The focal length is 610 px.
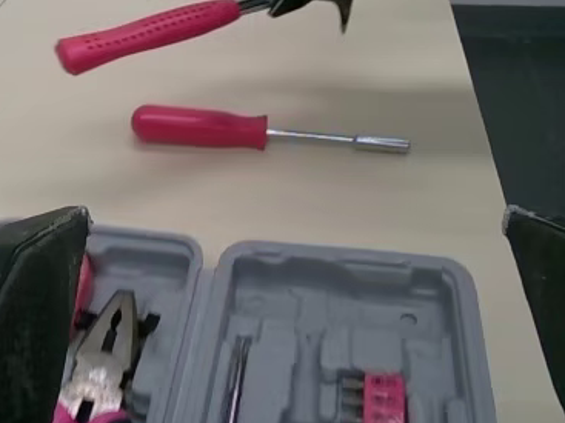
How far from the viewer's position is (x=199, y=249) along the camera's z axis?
0.290 meters

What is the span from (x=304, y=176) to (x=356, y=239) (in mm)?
55

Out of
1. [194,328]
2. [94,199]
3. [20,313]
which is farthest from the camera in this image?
[94,199]

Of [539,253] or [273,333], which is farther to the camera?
[273,333]

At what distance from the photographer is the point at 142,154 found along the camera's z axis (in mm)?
370

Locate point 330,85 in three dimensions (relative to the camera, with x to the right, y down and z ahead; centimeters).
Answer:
(3.4, -8.9, 42.2)

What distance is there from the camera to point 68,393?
244 mm

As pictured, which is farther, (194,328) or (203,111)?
(203,111)

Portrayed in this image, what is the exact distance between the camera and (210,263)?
311 mm

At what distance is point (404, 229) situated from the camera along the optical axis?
33.0cm

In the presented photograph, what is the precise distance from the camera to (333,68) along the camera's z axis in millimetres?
437

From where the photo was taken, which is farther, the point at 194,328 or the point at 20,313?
the point at 194,328

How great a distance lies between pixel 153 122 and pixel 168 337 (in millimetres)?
153

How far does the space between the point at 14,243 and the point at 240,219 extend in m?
0.258

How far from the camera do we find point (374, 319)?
11.29 inches

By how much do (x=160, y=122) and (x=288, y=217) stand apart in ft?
0.334

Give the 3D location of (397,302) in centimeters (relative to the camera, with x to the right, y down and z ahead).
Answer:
(5.4, 4.2, 29.1)

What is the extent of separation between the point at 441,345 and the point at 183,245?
0.414ft

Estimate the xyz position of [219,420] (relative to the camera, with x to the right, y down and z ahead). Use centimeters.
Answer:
(-2.5, 8.1, 24.0)

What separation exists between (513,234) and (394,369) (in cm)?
16.2

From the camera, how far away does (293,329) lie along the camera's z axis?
10.49 inches

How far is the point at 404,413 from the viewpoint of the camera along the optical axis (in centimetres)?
24.4

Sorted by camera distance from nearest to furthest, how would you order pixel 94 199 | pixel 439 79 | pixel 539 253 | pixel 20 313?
1. pixel 20 313
2. pixel 539 253
3. pixel 94 199
4. pixel 439 79
